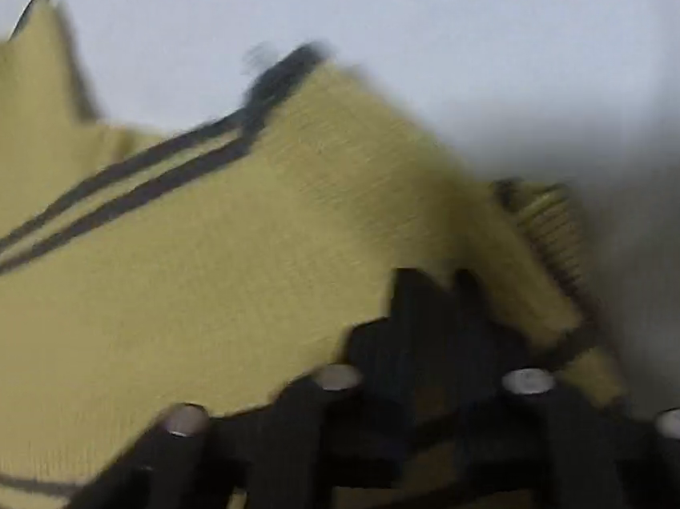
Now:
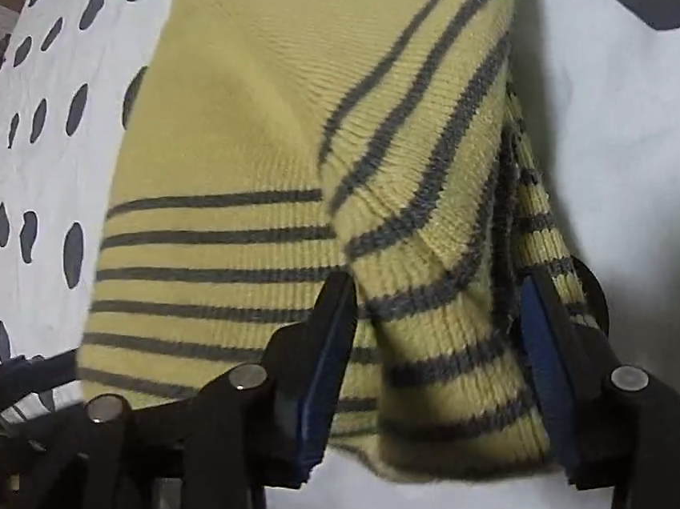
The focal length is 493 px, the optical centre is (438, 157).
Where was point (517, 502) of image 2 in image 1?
out of view
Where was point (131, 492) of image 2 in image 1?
on the gripper
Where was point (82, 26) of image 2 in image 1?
out of view
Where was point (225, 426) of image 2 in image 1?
on the gripper
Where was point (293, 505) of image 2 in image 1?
out of view
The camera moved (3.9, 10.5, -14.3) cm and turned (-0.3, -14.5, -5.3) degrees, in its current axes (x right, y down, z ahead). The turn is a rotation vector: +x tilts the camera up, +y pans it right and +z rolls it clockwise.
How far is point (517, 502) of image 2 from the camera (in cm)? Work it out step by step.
Same point in image 1: out of view, so can't triangulate
Estimated depth ≈ 17.6 cm
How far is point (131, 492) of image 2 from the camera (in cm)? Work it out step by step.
Same point in image 1: it moves with the camera, so can't triangulate
Estimated depth ≈ 5.1 cm
